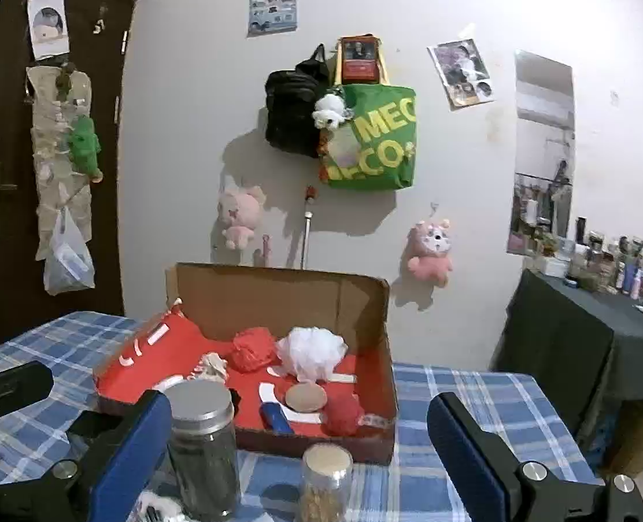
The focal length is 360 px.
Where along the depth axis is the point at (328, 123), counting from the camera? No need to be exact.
110 cm.
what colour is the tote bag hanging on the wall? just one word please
green
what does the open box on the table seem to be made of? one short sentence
it looks like it's made of cardboard.
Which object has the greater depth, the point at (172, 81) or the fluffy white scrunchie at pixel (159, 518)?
The point at (172, 81).
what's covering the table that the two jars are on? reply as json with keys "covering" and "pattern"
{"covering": "tablecloth", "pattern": "plaid"}
